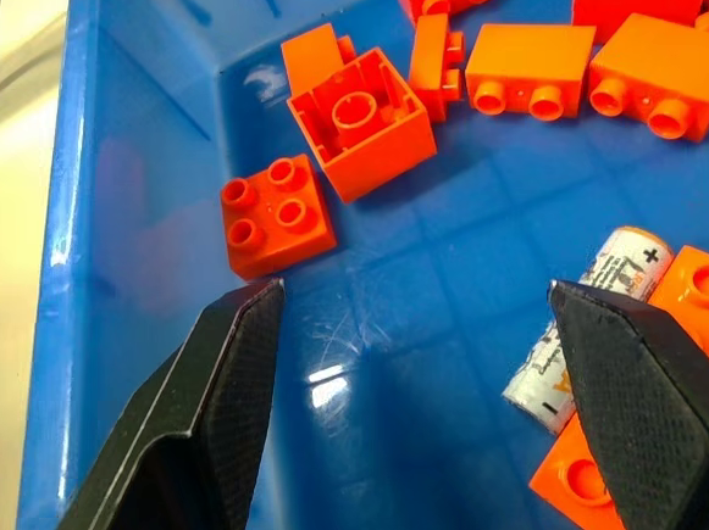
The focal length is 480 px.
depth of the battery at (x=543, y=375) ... 104mm
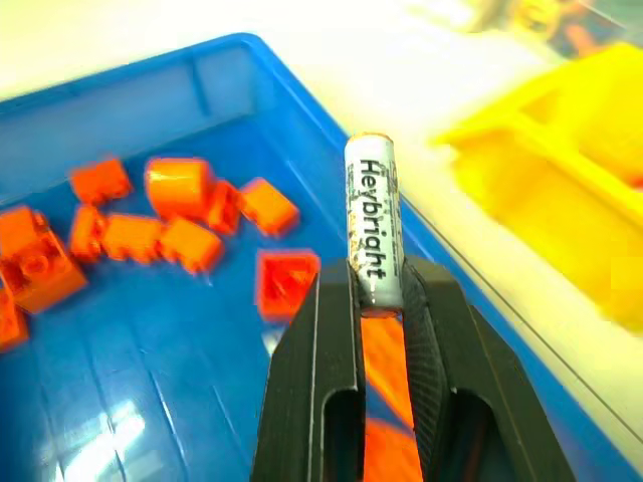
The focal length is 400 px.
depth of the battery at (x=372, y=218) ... 102mm
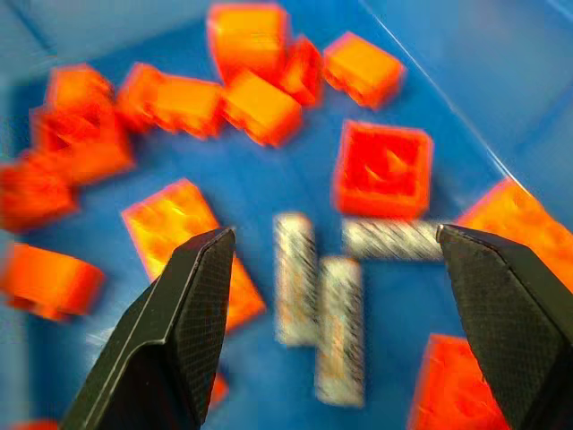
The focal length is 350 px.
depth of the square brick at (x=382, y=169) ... 149mm
